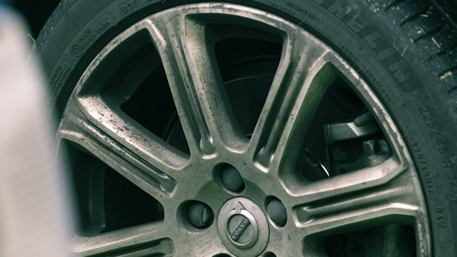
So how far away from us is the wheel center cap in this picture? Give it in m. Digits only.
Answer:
1.59
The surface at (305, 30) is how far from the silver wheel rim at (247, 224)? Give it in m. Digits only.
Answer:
0.21
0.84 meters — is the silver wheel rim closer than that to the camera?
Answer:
Nope.
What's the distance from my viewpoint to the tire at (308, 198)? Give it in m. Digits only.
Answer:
1.55
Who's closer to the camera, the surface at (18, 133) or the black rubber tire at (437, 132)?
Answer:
surface at (18, 133)
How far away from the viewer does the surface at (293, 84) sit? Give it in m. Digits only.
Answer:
1.55
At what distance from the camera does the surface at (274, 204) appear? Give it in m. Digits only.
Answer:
1.59
